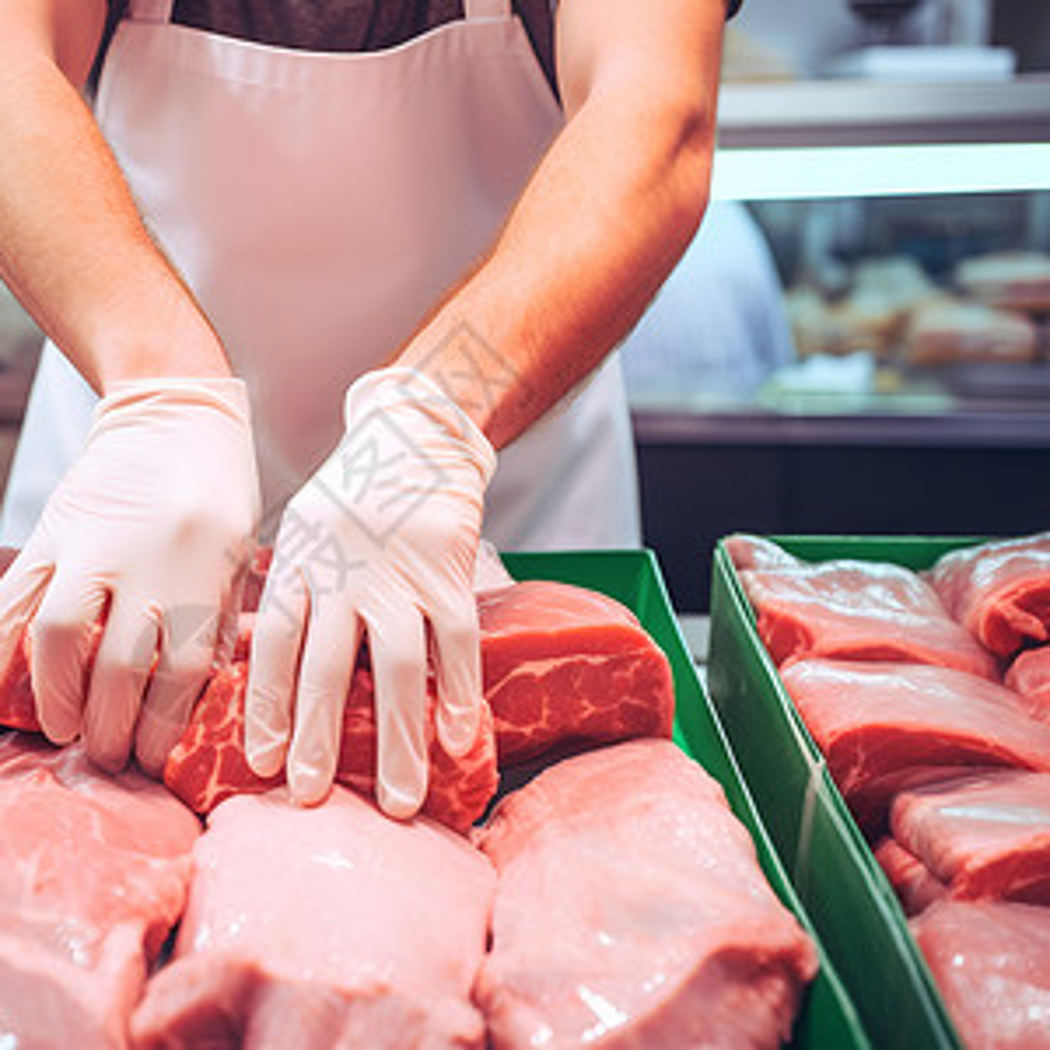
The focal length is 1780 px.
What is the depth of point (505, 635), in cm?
78.2
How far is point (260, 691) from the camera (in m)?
0.75
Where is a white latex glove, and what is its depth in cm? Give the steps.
Position in the image: (376, 589)
Edge pixels: (320, 799), (421, 376)
Apparent span = √((421 − 320)² + (799 − 376)²) = 435 px
True span ≈ 18.5 cm
Depth = focal length × true span / apparent span = 1780 × 18.5 / 435 = 75.7 cm
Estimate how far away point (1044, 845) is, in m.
0.68
